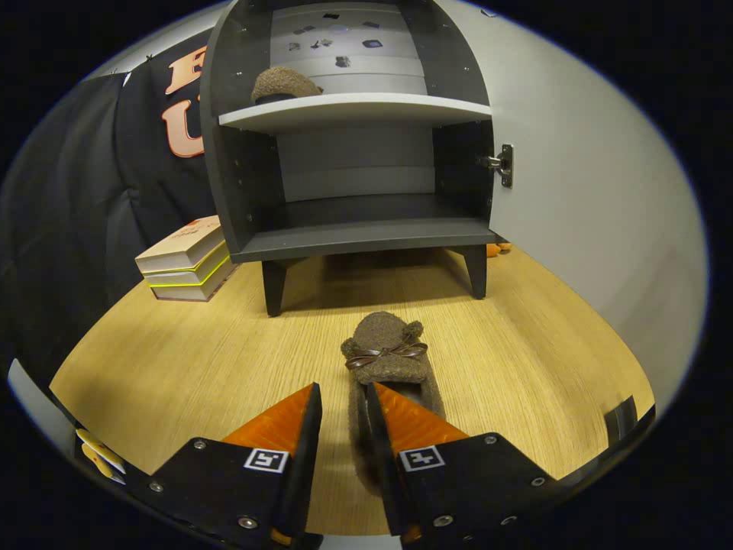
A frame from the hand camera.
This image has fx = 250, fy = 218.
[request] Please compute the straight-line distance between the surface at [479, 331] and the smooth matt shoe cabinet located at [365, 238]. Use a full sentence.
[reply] The surface at [479, 331] and the smooth matt shoe cabinet located at [365, 238] sit about 12.1 cm from each other.
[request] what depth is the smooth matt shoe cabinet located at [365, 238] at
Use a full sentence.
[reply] The smooth matt shoe cabinet located at [365, 238] has a depth from the camera of 17.2 cm.
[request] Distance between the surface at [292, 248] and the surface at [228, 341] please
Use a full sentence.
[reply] From the surface at [292, 248] to the surface at [228, 341] it is 10.7 cm.
